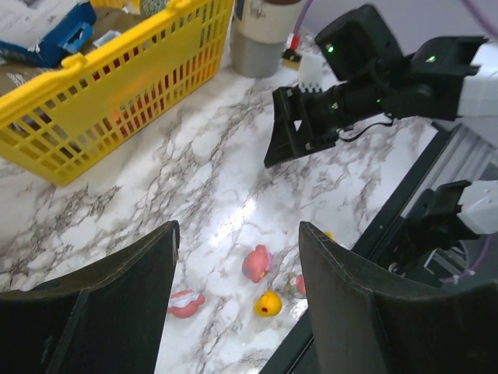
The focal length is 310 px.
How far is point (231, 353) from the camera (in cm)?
46.7
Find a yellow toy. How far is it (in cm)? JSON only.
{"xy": [268, 304], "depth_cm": 44.6}
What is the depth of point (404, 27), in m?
0.61
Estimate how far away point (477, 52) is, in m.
0.29
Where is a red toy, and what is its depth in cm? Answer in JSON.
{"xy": [184, 304], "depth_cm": 42.7}
